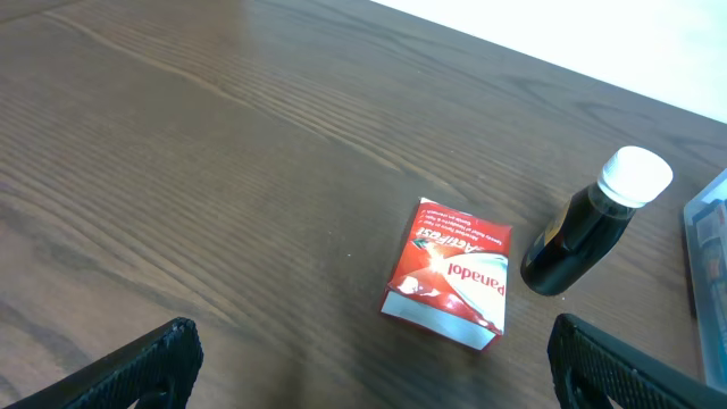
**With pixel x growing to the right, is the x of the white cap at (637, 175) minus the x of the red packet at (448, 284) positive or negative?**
positive

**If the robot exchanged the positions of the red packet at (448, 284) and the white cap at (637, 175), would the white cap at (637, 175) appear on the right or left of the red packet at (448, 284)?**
left

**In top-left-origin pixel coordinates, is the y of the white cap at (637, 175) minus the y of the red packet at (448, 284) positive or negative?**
negative

